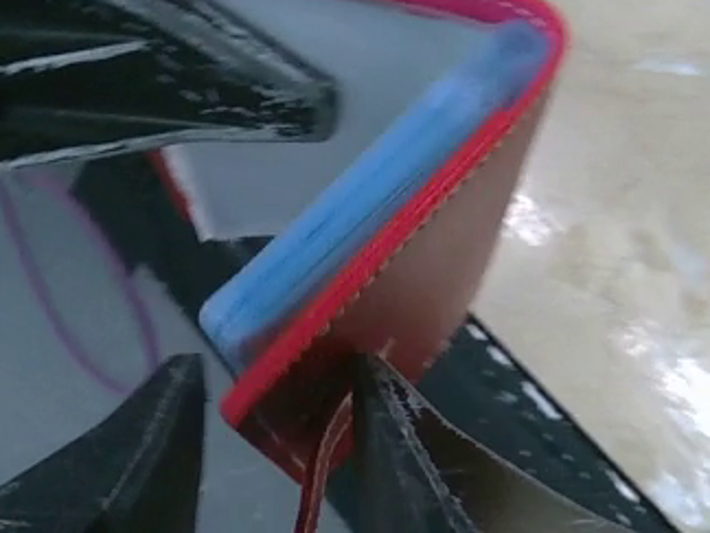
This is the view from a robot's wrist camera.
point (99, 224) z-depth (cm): 45.9
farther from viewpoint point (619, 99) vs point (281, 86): point (619, 99)
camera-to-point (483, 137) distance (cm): 13.0
